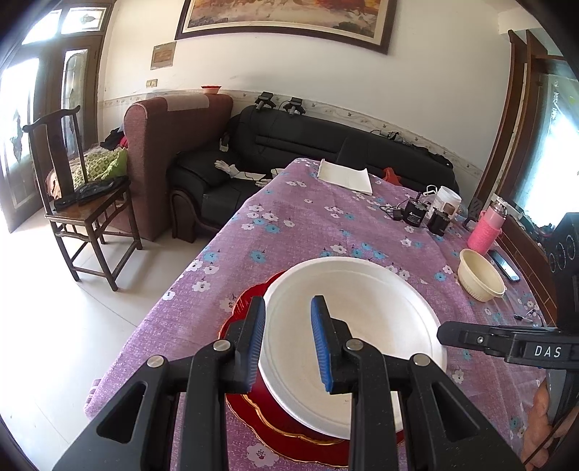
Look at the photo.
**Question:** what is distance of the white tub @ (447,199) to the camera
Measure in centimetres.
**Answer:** Approximately 53.4 cm.

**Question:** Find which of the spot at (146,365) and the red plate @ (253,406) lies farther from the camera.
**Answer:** The red plate @ (253,406).

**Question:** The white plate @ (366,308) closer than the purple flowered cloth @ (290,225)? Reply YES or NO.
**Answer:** YES.

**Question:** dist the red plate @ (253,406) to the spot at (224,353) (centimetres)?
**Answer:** Approximately 10.5 cm.

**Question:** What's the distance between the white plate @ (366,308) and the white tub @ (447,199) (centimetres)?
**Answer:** Approximately 57.2 cm.

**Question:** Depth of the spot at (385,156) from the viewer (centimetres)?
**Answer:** Approximately 142.0 cm.

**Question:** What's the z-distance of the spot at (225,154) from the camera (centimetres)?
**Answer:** Approximately 140.3 cm.

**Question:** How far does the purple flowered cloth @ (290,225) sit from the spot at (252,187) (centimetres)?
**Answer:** Approximately 98.4 cm.

